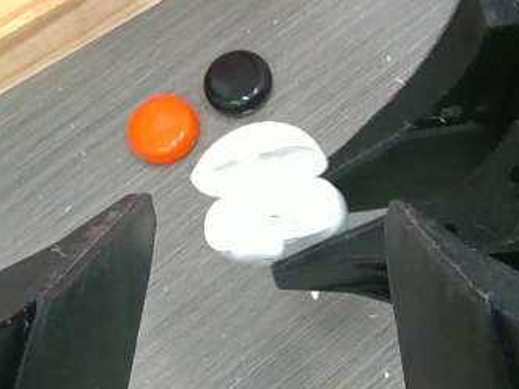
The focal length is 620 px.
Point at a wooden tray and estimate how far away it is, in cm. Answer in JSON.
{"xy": [35, 11], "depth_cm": 44.5}
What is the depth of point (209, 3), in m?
0.485
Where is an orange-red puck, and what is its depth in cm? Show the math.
Pixel: (165, 122)
Edge pixels: (128, 129), (197, 129)
Size in pixels = 197 - 128 = 69 px
Real size ≈ 4.8 cm
Distance = focal length × real size / size in pixels = 620 × 4.8 / 69 = 43.1 cm
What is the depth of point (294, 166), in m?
0.203
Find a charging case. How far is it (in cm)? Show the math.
Pixel: (272, 208)
Edge pixels: (236, 129), (289, 253)
Size in pixels = √((289 - 236)² + (253 - 129)²) = 135 px
Real size ≈ 4.5 cm
Distance = focal length × real size / size in pixels = 620 × 4.5 / 135 = 20.7 cm
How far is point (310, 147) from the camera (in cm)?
20.0
